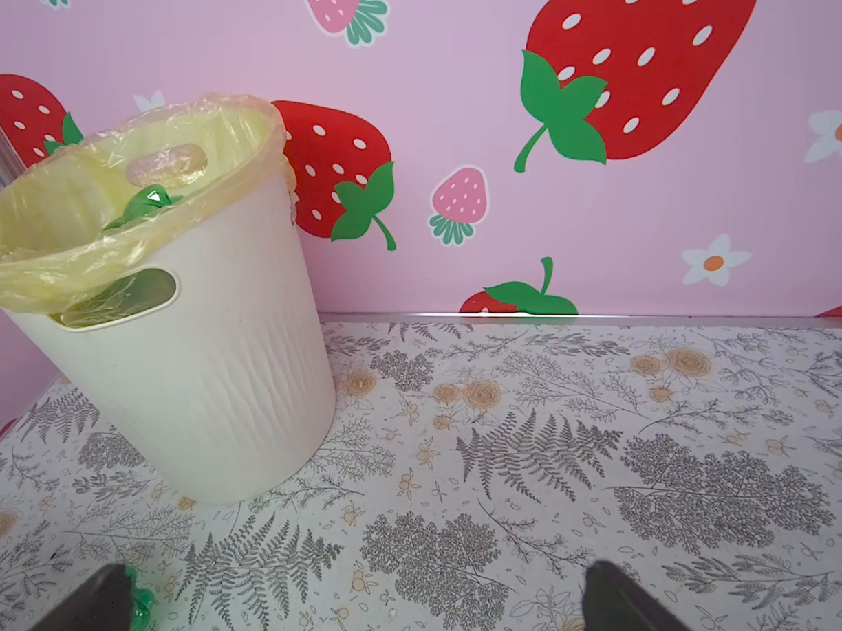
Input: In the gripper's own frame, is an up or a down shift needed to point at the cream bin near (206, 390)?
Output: Down
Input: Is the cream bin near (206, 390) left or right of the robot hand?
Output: Left
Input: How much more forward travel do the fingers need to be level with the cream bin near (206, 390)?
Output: 25.8 centimeters
